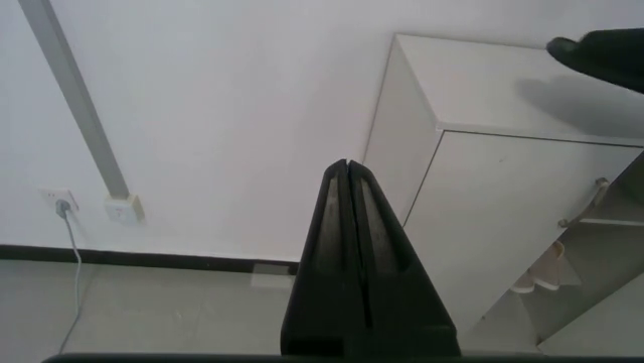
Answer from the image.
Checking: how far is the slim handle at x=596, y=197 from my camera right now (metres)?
roughly 0.421 metres
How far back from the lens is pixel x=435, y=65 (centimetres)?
roughly 46.3 centimetres
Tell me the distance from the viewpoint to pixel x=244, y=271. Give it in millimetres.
roughly 1052 millimetres
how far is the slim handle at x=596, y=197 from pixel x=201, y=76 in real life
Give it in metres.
roughly 0.640 metres
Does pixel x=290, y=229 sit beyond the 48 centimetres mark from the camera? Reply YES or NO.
YES
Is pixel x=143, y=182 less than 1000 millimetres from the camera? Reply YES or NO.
YES
